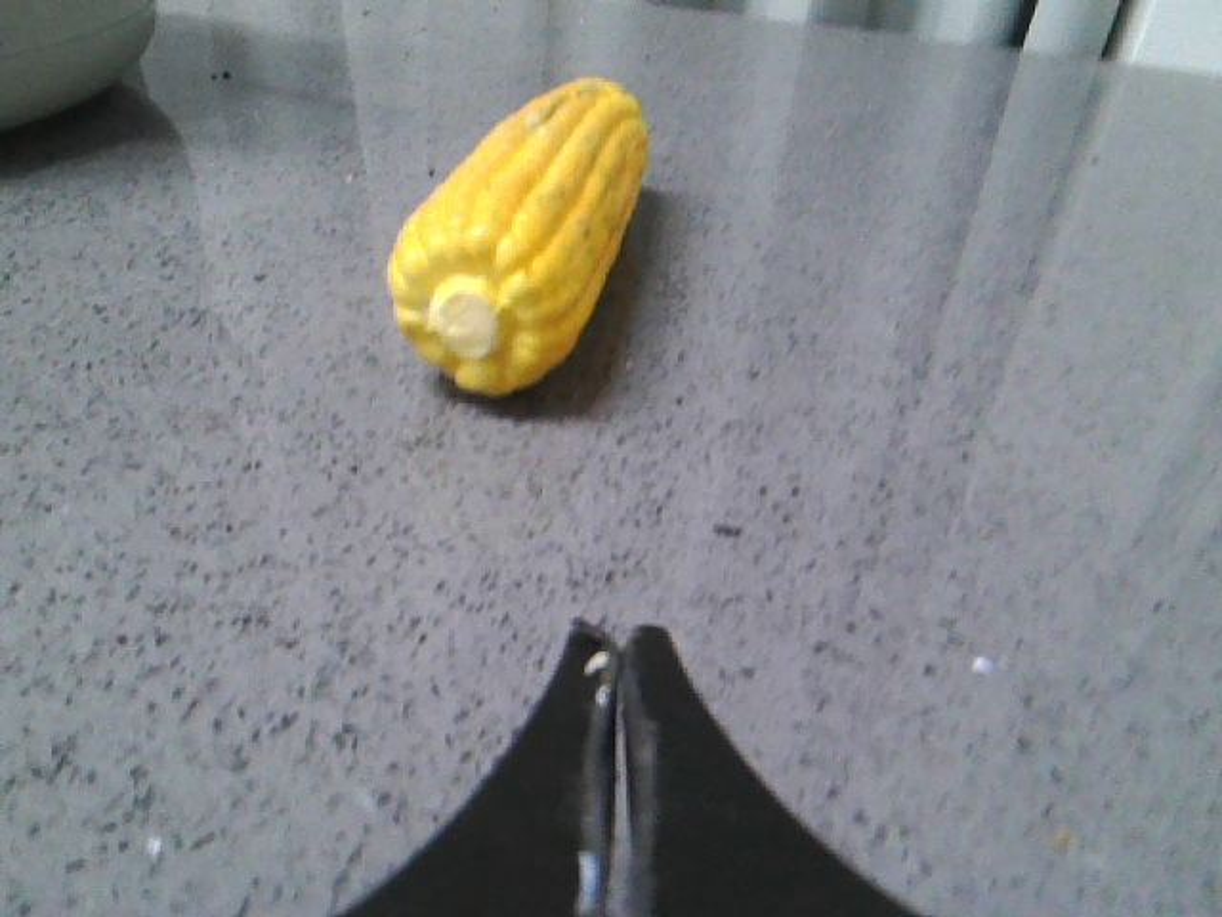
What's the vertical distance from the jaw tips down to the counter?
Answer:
4.3 centimeters
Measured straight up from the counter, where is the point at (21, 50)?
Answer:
3.8 centimeters
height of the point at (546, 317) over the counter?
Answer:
3.0 centimeters
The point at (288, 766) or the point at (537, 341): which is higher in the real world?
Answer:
the point at (537, 341)
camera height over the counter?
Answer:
13.8 centimeters
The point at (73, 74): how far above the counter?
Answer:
2.5 centimeters
